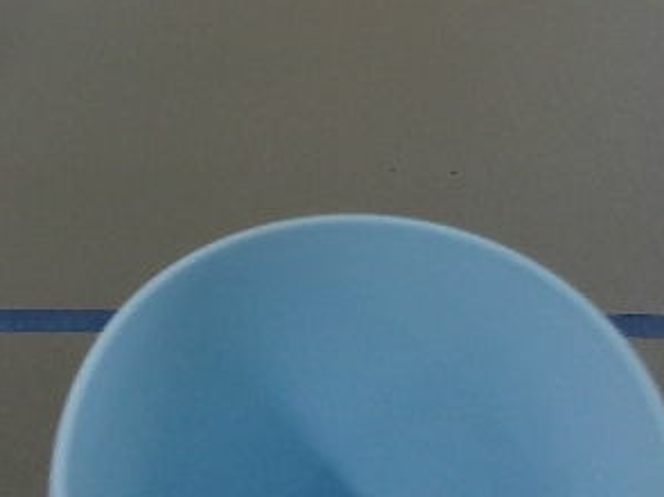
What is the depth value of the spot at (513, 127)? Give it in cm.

39.6 centimeters

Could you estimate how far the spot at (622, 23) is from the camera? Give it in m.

0.480 meters

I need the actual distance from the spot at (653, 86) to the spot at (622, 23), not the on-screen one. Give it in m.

0.063 meters

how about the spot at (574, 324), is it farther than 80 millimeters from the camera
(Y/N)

Y

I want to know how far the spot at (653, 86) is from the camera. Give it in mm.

429 millimeters

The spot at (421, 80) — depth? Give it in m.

0.425 meters

